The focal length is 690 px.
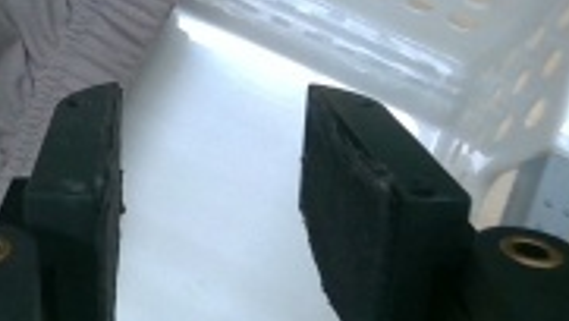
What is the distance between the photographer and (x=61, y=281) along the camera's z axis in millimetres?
74

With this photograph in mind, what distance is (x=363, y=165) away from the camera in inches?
3.35

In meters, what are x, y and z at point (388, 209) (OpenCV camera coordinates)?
(0.011, 0.005, 0.079)

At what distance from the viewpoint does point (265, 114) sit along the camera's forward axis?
9.83 inches

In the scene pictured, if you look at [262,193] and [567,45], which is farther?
[262,193]

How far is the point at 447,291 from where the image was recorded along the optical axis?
0.082 metres

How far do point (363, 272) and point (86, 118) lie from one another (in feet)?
0.130

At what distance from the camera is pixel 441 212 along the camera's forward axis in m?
0.078

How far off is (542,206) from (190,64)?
0.132 m

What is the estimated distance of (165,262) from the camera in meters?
0.233

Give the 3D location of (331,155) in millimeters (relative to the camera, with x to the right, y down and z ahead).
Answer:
(6, -1, 95)

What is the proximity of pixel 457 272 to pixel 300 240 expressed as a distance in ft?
0.526

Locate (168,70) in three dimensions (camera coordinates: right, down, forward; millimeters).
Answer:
(-43, -33, 250)

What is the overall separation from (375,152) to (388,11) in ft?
0.573

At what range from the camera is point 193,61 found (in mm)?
251

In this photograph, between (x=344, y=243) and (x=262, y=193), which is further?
(x=262, y=193)

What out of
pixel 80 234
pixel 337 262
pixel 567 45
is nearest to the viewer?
pixel 80 234

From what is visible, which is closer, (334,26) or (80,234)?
(80,234)

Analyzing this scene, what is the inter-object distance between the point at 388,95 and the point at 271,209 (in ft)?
0.195

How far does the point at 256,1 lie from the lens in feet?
0.846

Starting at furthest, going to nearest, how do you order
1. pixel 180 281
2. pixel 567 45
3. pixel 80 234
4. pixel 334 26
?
pixel 334 26 > pixel 180 281 > pixel 567 45 > pixel 80 234

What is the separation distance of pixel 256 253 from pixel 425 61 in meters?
0.093

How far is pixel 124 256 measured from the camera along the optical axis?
0.760ft
